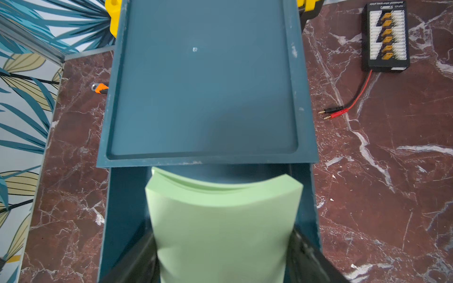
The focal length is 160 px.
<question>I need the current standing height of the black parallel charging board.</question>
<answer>2.2 cm</answer>
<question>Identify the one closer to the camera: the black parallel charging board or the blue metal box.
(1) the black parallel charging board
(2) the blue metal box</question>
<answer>(2)</answer>
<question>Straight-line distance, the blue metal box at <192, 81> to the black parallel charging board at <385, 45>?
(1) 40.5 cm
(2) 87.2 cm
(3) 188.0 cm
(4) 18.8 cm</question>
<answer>(1)</answer>
